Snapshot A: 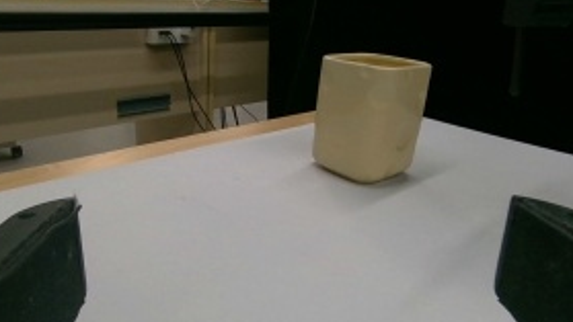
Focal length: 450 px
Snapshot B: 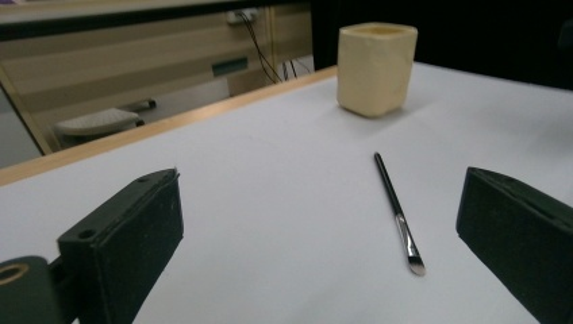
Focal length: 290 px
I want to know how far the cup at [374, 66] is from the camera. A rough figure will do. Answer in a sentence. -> Along the camera's viewing axis, the cup at [374, 66] is 37 centimetres out.
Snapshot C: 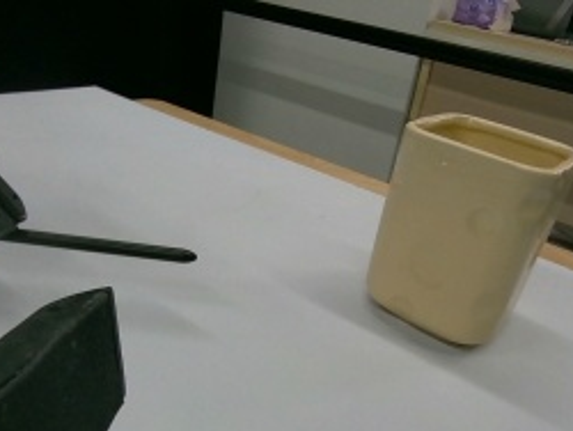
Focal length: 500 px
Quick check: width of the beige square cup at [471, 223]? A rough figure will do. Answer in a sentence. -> From the image, the width of the beige square cup at [471, 223] is estimated at 8 centimetres.
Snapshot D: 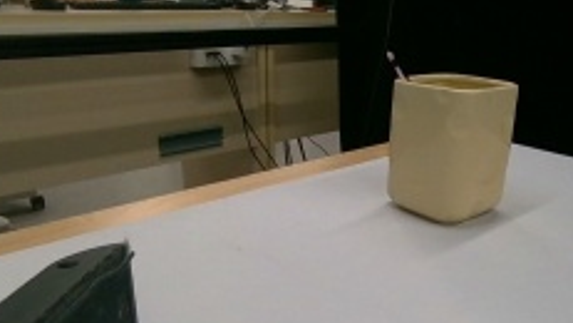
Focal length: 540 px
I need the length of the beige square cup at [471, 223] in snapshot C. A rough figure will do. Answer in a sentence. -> The longest visible dimension of the beige square cup at [471, 223] in snapshot C is 13 centimetres.
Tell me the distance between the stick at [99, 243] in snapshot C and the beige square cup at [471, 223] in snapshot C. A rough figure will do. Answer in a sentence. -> Going straight from the stick at [99, 243] in snapshot C to the beige square cup at [471, 223] in snapshot C covers 19 centimetres.
